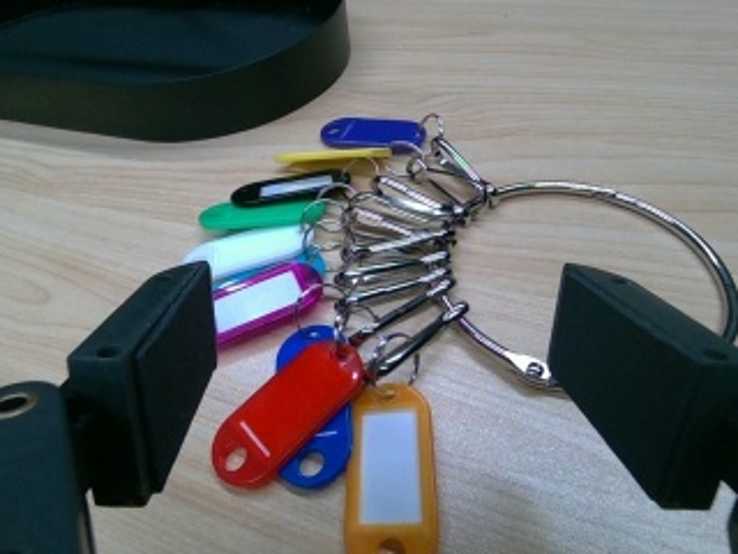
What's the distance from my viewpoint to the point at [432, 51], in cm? 27.0 centimetres
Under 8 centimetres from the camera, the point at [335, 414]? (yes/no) No
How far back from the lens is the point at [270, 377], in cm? 14.5 centimetres
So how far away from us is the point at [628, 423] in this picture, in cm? 8.1 centimetres
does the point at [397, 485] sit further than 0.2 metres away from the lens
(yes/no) No
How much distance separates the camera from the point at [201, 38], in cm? 30.6 centimetres
